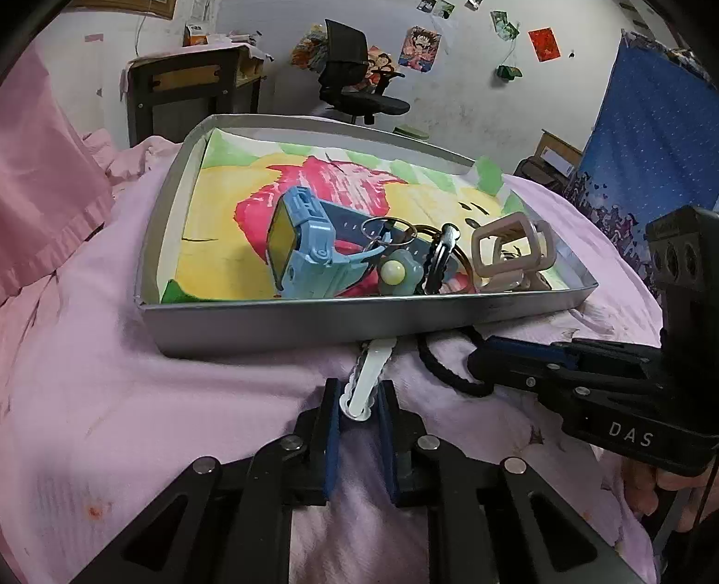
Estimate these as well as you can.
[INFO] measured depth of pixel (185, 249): 0.133m
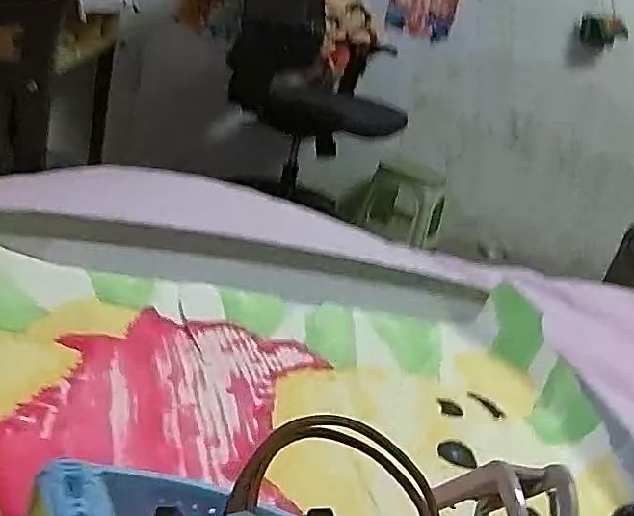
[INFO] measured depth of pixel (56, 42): 0.835m
